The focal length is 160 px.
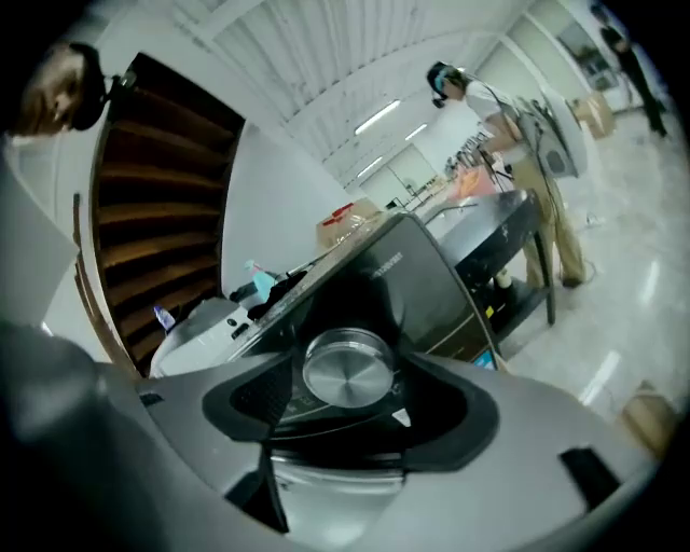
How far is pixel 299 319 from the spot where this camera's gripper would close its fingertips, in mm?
33

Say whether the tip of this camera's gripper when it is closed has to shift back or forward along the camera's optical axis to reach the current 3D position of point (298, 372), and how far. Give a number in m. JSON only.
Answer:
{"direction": "forward", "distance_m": 0.021}

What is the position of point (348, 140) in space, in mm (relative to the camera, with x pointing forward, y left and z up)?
(3333, -107, 3196)

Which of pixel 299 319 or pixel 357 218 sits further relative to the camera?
pixel 357 218

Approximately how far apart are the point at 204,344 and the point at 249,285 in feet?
2.466

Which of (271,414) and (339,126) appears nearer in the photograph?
(271,414)

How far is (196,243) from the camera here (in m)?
1.231

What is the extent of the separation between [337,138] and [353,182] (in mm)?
2810

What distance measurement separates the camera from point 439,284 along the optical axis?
0.103 m

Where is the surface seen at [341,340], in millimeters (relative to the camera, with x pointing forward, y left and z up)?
(100, 2, -44)

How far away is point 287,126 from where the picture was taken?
1667mm

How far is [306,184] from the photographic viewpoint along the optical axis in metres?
1.488

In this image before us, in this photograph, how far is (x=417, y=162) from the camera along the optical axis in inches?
214.50

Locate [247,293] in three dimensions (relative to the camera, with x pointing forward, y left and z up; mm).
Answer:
(1136, 740, -164)

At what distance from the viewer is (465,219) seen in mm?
678

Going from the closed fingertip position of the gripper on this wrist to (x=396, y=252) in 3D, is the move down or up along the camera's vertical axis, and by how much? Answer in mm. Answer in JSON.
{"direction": "up", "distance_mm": 66}

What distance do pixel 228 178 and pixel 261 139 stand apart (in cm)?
53.7

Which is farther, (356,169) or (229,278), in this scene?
(356,169)

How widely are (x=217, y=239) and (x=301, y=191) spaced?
3.523 ft

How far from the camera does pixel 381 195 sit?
5928mm

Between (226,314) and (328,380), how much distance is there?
0.822 meters

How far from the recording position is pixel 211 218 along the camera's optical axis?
4.504ft

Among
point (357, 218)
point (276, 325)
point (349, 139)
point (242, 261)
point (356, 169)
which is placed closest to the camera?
point (276, 325)

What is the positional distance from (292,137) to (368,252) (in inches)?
106.22

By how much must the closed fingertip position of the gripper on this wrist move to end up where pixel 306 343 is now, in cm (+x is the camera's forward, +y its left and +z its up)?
(1.1, 2.2, -0.2)

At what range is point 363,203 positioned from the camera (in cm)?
142.1

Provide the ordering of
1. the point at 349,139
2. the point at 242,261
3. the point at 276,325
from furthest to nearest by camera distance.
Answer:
the point at 349,139, the point at 242,261, the point at 276,325
